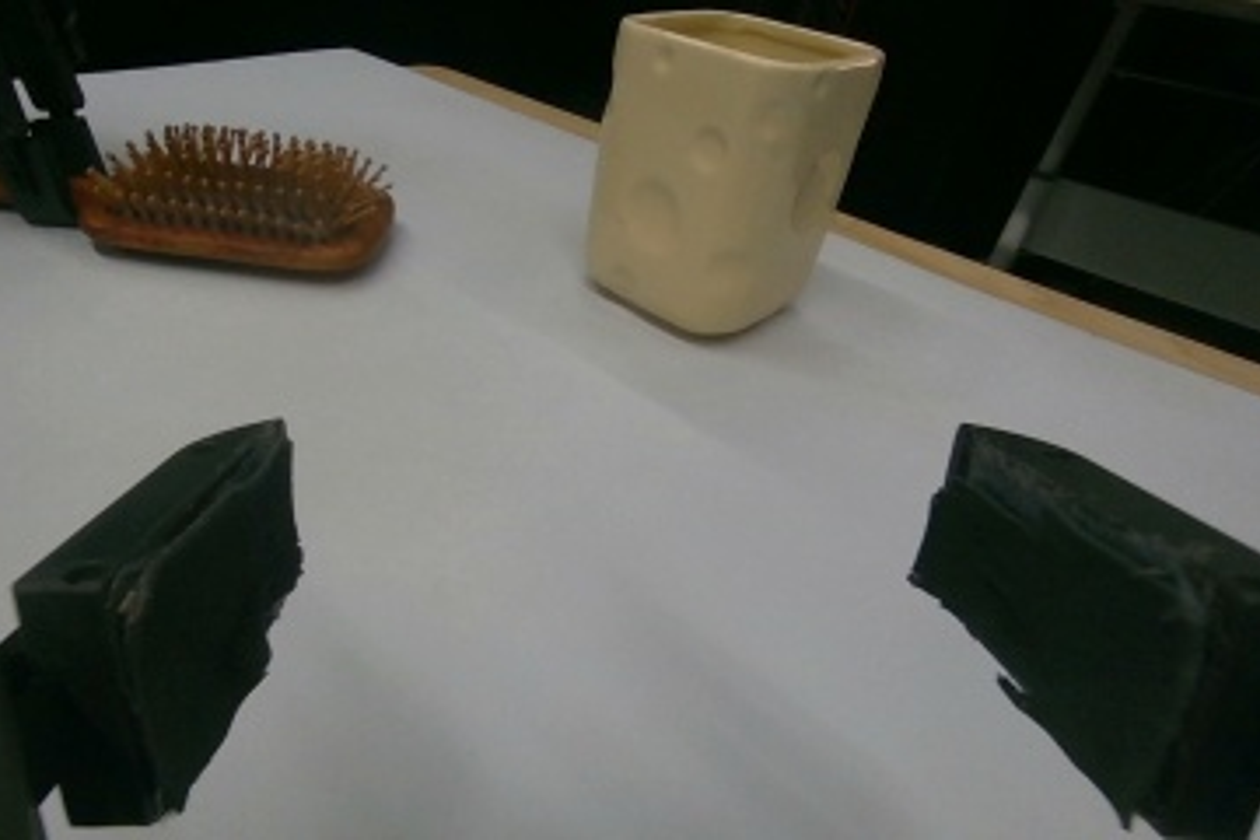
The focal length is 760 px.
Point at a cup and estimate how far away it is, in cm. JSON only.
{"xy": [743, 92], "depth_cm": 25.5}
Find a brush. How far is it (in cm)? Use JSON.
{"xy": [218, 194], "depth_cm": 32.3}
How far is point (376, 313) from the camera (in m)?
0.310
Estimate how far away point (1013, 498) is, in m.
0.079
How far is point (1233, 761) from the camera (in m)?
0.061
